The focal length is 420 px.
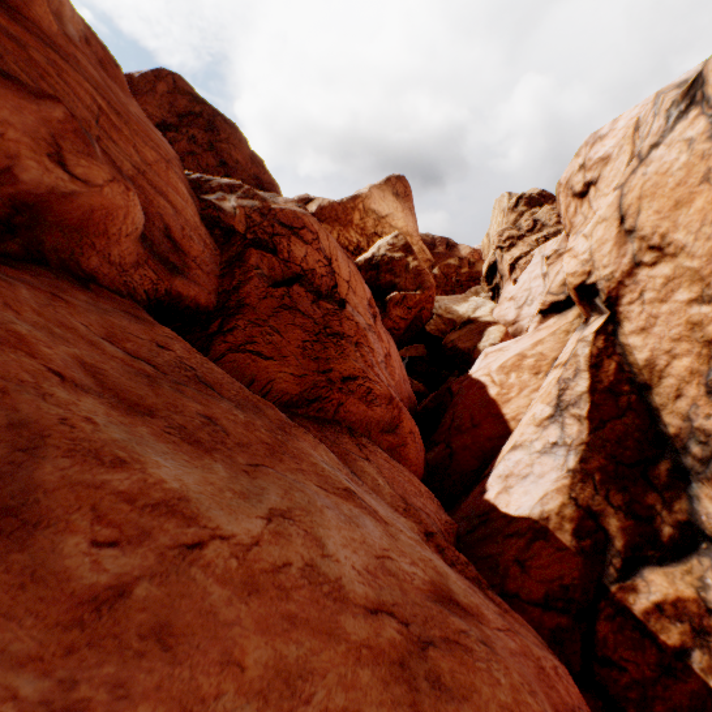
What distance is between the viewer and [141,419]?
602 centimetres

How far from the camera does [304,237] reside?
70.4 feet

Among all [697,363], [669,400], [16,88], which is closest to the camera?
[16,88]

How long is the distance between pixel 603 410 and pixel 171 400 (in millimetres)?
12385

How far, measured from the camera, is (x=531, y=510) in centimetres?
1203

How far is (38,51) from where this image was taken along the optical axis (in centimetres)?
1295

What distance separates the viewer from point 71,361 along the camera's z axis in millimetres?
6245

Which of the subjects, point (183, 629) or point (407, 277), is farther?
point (407, 277)

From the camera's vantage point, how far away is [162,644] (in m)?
3.57

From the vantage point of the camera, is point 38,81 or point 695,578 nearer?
point 695,578

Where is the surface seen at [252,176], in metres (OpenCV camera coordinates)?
(-8.93, -15.57, 36.12)

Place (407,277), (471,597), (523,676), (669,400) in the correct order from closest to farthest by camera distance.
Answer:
(523,676)
(471,597)
(669,400)
(407,277)

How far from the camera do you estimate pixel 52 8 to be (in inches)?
632

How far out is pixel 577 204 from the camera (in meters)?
18.0

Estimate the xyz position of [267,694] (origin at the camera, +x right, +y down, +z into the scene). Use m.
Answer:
(-0.79, 3.04, 3.82)

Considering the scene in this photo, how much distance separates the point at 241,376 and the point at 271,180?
30.8 m

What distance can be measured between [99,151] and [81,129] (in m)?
0.61

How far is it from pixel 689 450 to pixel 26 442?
1494 cm

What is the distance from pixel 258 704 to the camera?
12.2 feet

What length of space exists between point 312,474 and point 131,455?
318cm

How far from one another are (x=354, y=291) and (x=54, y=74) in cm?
1491

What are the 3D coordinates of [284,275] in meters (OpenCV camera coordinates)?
(-3.31, -3.79, 19.60)
